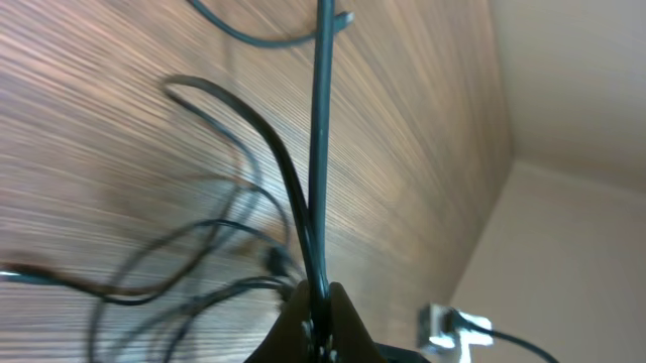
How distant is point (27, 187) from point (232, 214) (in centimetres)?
12.3

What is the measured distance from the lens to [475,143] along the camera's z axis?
2.046ft

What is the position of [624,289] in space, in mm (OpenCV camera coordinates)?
(678, 242, 731)

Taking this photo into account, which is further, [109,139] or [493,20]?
[493,20]

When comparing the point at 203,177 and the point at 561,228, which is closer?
the point at 203,177

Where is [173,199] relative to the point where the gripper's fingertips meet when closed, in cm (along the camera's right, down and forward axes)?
(-9.7, -2.3, 11.7)

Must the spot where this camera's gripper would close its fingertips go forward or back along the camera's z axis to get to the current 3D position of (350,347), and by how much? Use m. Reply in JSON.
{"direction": "back", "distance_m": 0.036}

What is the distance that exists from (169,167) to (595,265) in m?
0.96

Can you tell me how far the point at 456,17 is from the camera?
0.41m

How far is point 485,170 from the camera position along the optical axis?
0.73m

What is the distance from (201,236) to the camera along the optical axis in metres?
0.24

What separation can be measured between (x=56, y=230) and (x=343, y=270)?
300 millimetres

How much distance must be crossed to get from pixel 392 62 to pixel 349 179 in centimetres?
13.1

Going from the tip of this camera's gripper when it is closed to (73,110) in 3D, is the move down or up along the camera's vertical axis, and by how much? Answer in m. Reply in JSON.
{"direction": "up", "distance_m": 0.069}

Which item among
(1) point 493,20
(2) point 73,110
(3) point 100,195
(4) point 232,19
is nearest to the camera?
(2) point 73,110

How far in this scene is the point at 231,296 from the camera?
0.918 feet

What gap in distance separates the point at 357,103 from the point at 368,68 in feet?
0.12

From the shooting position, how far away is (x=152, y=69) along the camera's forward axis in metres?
0.18

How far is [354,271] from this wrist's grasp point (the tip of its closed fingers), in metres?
0.34

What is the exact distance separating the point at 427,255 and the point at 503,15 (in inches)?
16.51

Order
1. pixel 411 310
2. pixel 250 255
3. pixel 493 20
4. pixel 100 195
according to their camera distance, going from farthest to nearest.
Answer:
1. pixel 411 310
2. pixel 493 20
3. pixel 250 255
4. pixel 100 195

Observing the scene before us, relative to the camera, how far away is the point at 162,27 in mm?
177

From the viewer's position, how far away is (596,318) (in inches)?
29.07

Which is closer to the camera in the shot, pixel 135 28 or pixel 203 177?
pixel 135 28

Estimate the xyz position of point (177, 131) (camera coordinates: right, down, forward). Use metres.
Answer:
(-0.090, -0.031, 0.201)

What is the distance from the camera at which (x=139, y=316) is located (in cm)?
22.2

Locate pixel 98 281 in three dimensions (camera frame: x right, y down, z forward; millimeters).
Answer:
(-135, 60, 194)
